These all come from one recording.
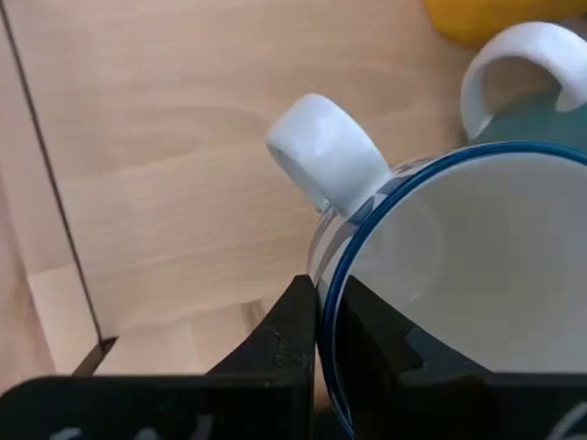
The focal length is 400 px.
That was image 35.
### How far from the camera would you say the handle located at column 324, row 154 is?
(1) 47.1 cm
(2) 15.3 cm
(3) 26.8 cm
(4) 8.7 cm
4

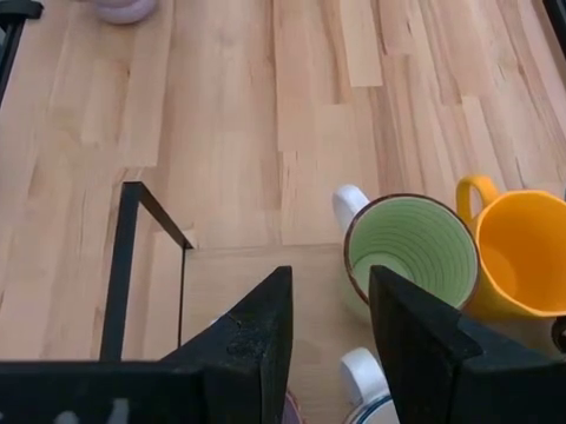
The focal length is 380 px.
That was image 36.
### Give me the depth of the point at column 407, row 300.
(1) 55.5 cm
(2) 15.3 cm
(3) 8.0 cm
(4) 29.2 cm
3

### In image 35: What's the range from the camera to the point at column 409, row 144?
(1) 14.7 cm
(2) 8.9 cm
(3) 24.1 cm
3

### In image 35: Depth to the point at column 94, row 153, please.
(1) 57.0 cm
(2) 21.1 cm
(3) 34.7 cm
2

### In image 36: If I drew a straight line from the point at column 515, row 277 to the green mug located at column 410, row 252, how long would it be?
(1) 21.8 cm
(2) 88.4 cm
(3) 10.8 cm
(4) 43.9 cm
3

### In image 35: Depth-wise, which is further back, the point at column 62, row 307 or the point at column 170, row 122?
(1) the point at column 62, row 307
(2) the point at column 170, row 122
1

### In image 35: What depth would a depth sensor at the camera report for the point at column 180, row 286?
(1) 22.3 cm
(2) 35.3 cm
1

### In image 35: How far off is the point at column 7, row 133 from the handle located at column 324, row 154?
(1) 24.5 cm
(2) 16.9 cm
1

